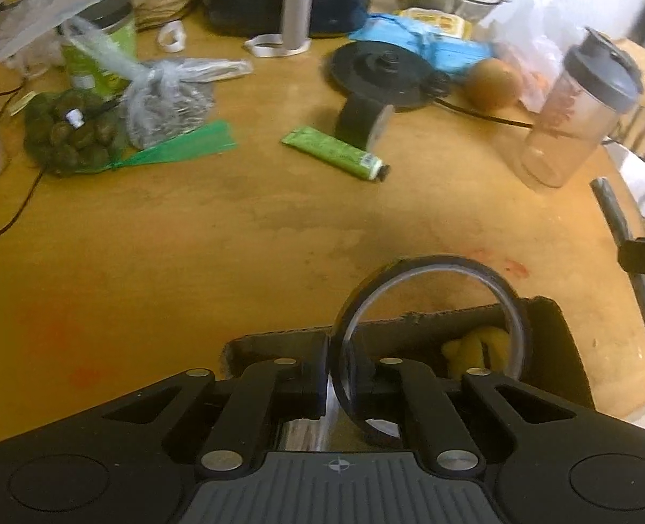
| the open brown cardboard box at (554, 355) z distance from camera (centimeters) | 25 |
| sensor-to-pixel (269, 175) distance (centimeters) | 38 |
| more remote of the round wooden worktop at (181, 237) and pixel (556, 252) | pixel (556, 252) |
| pixel (437, 77) camera distance (centimeters) | 45 |
| estimated 3D distance, the round wooden worktop at (181, 237) to the open brown cardboard box at (554, 355) (centimeters) | 31 |
| pixel (442, 510) distance to camera (centimeters) | 5 |
| pixel (366, 104) depth (from camera) (centimeters) | 36 |
